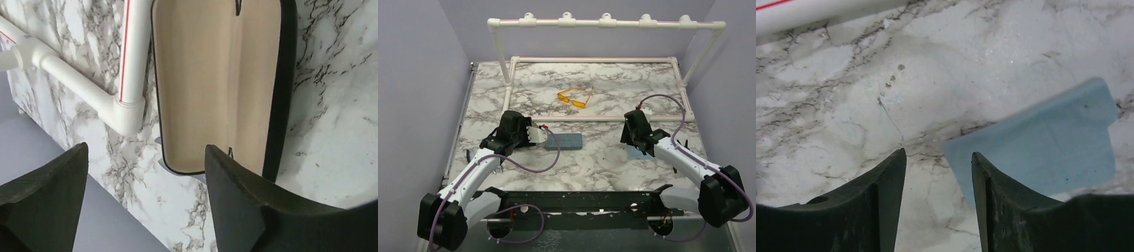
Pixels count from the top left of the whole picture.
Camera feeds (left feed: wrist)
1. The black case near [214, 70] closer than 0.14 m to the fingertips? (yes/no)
Yes
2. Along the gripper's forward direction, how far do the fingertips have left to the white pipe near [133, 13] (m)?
Around 0.131 m
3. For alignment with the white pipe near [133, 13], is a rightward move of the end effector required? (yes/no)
No
